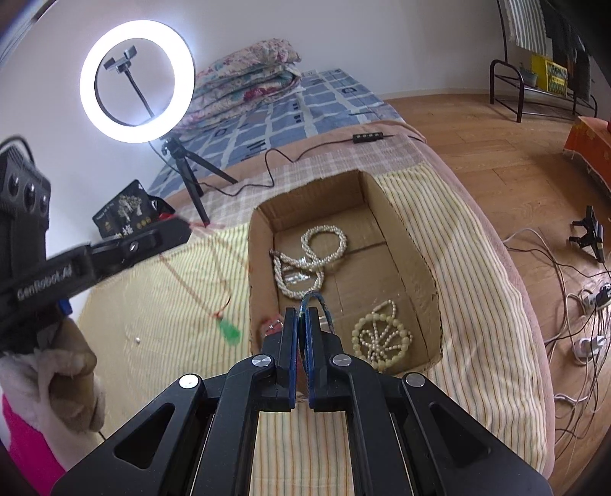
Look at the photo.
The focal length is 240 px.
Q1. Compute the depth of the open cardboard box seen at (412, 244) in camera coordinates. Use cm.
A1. 21.3

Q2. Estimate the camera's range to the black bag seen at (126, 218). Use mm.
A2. 488

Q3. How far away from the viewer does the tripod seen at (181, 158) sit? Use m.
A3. 0.411

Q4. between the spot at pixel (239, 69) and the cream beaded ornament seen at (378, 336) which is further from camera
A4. spot at pixel (239, 69)

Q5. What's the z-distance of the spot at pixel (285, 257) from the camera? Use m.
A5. 0.317

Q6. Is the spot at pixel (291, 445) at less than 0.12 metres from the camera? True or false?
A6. False

